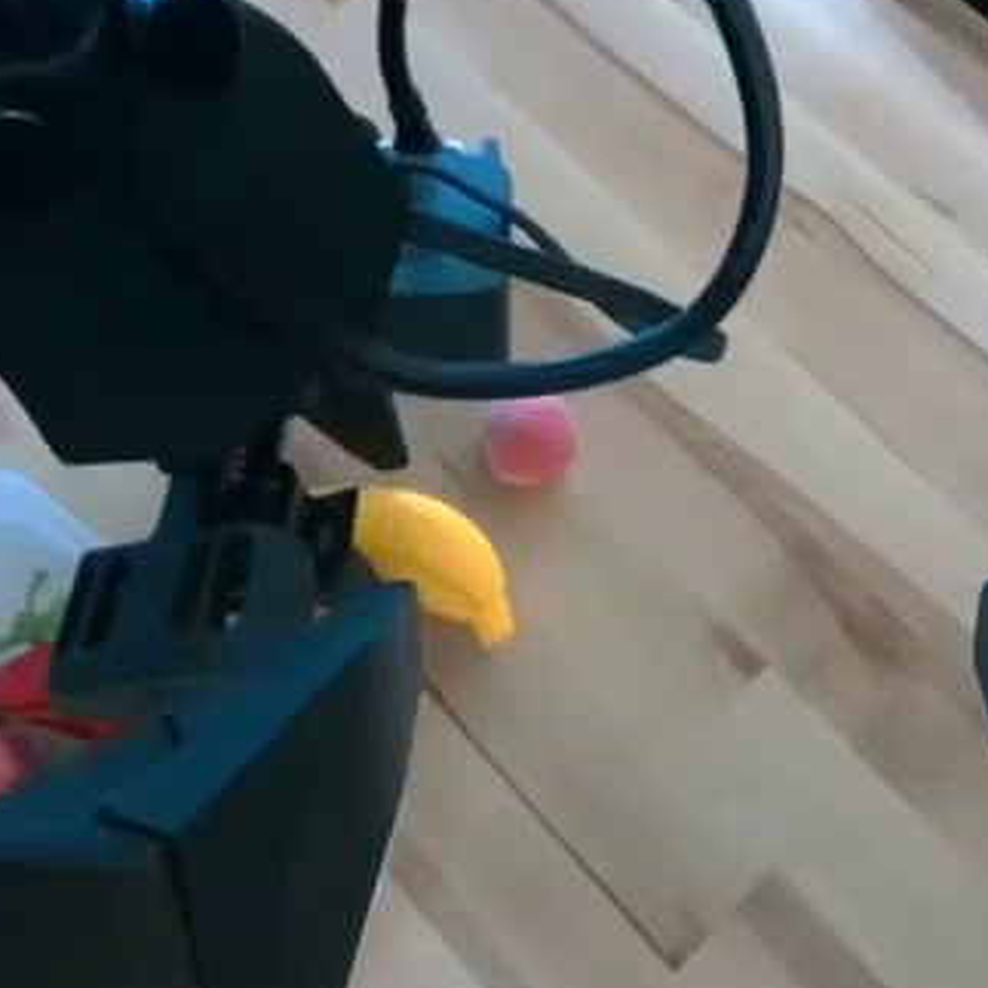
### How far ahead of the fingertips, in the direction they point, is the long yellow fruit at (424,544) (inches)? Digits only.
7.3

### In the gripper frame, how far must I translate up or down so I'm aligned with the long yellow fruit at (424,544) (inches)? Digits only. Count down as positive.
3.1

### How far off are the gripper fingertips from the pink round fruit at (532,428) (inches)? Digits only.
9.1

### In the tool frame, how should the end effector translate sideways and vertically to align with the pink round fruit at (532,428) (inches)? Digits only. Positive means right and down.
(-1.8, 2.1)

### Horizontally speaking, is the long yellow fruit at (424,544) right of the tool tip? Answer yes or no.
no

